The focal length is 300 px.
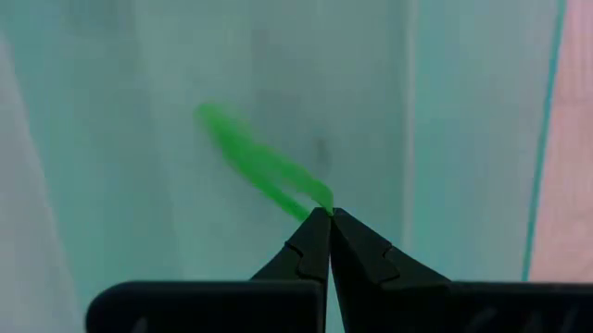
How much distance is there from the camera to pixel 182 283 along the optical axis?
36mm

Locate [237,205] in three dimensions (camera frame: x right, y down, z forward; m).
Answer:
(-0.027, 0.017, 0.136)

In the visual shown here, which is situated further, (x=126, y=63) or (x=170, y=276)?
(x=170, y=276)

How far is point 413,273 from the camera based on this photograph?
0.200 feet

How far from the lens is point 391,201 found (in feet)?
0.441

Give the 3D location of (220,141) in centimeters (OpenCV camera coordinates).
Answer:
(-3.3, -1.1, 12.9)

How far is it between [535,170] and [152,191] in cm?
17.0

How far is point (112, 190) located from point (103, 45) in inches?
2.42

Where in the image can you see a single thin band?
[264, 166]

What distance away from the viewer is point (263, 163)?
0.430 ft

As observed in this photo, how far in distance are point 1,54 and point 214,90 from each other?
8.8 centimetres

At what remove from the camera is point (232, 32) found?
0.119 meters

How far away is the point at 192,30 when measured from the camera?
119mm

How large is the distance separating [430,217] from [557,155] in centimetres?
6.0

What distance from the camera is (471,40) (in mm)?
119

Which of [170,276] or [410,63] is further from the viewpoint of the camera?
[170,276]

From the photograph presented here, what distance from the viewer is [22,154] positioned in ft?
0.431
